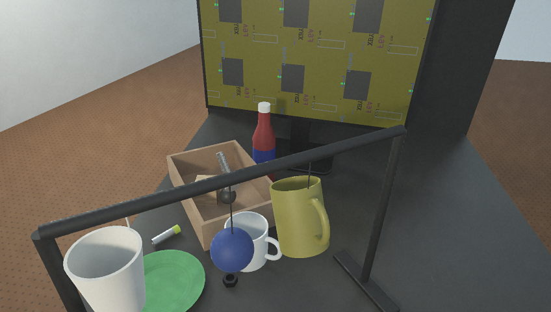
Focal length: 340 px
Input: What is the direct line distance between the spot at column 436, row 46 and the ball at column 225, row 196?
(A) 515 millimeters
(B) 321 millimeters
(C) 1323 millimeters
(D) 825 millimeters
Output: (D)
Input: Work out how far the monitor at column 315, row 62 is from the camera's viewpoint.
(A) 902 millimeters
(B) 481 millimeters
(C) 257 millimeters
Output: (A)
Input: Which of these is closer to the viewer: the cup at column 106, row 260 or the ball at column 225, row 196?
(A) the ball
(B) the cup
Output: (B)
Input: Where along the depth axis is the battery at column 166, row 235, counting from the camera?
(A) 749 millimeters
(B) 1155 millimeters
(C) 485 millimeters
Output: (A)
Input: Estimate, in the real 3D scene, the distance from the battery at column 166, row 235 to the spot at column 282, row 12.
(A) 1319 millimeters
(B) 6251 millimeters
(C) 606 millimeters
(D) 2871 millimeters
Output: (C)
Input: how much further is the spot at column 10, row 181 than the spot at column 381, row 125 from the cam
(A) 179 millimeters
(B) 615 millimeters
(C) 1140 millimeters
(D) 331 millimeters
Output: (C)
